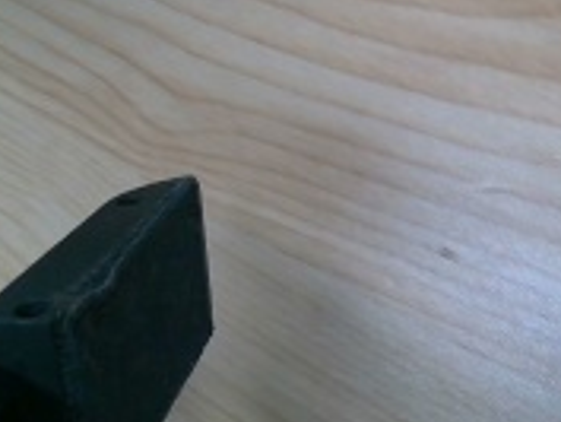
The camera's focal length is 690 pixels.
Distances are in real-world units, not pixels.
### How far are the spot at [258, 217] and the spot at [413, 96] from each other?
about 4.0 cm

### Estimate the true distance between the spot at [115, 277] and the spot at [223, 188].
about 6.0 cm

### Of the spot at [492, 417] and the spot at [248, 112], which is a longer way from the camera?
the spot at [248, 112]

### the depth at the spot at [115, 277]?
about 7.6 cm

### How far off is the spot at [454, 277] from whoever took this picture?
about 11.9 cm

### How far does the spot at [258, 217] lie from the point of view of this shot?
about 13.1 cm

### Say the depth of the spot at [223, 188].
about 13.5 cm

